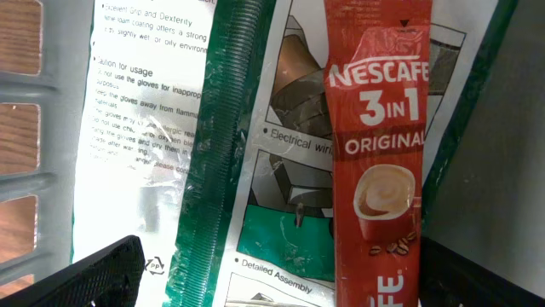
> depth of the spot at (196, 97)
98mm
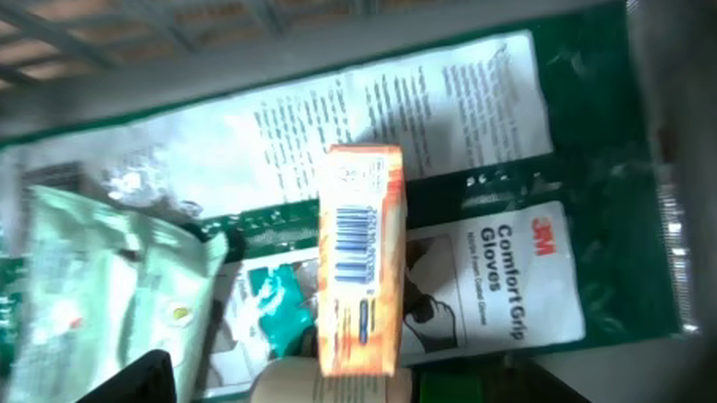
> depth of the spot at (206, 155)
215mm
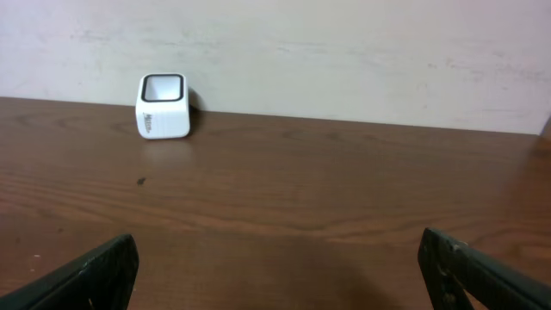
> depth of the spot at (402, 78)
554mm
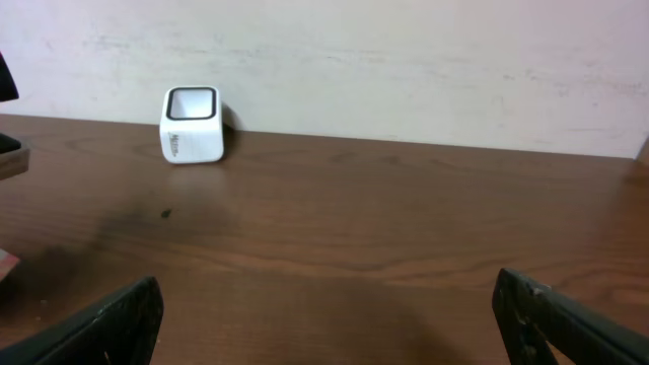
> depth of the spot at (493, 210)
430mm
